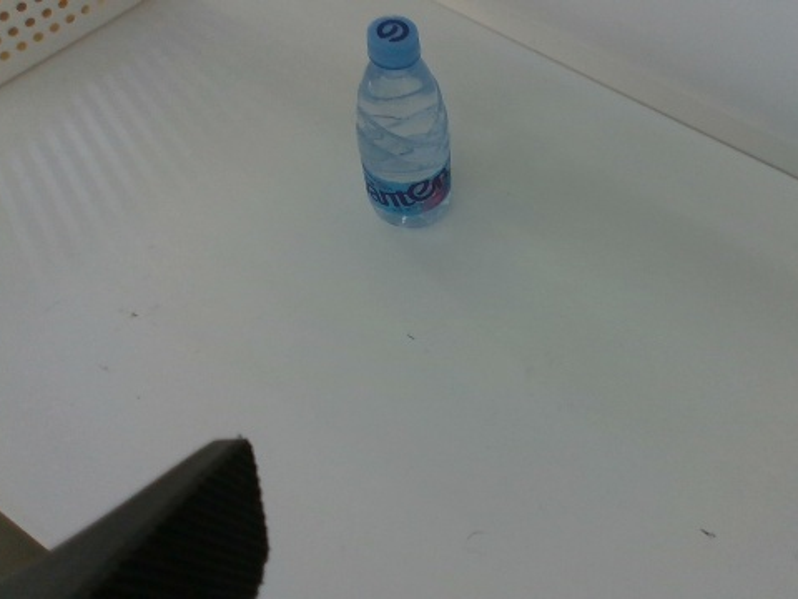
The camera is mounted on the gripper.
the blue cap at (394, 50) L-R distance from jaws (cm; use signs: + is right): -8
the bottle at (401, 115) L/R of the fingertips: left
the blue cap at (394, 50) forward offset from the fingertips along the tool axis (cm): 39
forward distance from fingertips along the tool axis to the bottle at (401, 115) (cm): 41
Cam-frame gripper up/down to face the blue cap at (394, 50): up
